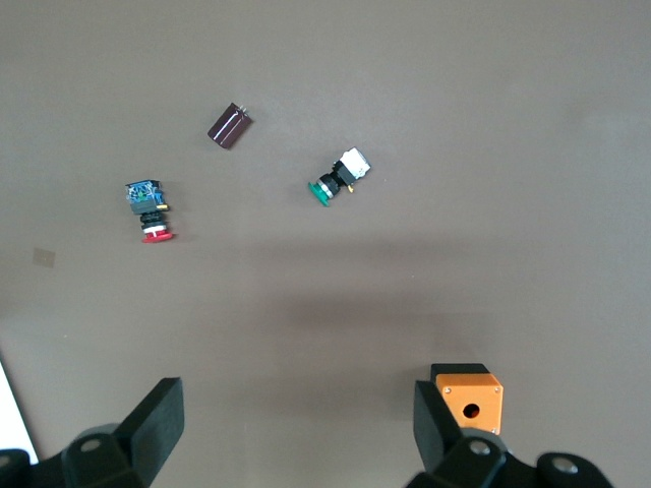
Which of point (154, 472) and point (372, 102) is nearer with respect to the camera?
point (154, 472)

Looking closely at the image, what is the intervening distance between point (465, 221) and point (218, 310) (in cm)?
35.9

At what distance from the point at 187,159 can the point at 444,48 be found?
1.162ft

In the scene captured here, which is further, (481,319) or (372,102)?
(481,319)

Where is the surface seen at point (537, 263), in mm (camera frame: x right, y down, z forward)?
(284, 25, 531)

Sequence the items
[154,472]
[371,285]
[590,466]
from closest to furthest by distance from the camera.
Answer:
1. [590,466]
2. [154,472]
3. [371,285]

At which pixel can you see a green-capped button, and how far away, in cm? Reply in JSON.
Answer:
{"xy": [339, 176], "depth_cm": 49.3}

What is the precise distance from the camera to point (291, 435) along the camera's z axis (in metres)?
0.580

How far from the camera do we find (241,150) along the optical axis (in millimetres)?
510

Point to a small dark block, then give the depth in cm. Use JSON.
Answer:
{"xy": [231, 124], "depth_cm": 48.6}

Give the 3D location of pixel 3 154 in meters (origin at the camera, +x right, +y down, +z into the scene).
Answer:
(-0.429, -0.121, 0.515)

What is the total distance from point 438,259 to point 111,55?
498mm

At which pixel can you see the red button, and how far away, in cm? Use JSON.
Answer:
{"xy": [153, 214], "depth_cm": 50.8}

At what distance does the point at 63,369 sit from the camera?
0.567 m

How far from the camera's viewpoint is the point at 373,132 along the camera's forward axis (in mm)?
504

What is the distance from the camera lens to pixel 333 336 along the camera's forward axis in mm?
553

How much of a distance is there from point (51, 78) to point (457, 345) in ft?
2.113

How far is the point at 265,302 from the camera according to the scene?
1.790 feet

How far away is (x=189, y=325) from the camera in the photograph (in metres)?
0.553

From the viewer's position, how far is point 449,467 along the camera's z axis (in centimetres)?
9.8
